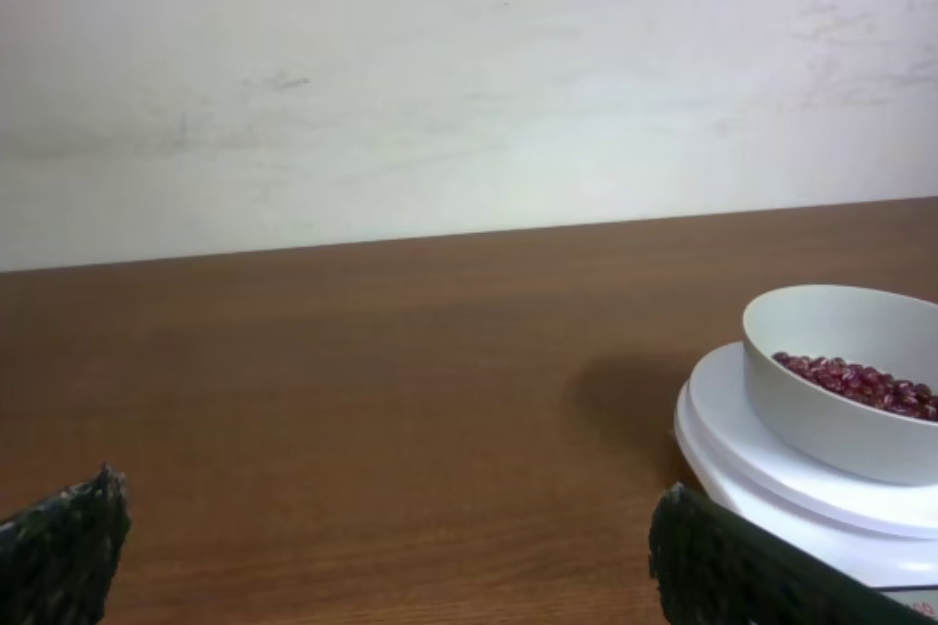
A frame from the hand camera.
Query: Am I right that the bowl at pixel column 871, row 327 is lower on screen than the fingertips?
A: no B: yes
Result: A
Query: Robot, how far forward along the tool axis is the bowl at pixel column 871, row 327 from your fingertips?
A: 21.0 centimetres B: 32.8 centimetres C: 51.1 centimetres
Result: A
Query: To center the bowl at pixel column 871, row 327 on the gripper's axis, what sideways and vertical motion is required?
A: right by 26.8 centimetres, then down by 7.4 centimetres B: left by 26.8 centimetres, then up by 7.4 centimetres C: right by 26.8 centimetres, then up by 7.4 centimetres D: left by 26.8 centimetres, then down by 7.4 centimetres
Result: A
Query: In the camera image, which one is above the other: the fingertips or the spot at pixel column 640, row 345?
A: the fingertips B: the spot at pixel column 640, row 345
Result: B
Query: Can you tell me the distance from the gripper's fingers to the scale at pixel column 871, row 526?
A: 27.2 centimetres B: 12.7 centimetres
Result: A
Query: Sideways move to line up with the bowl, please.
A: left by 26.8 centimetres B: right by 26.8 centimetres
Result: B
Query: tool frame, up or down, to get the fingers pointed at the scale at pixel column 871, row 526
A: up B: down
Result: B
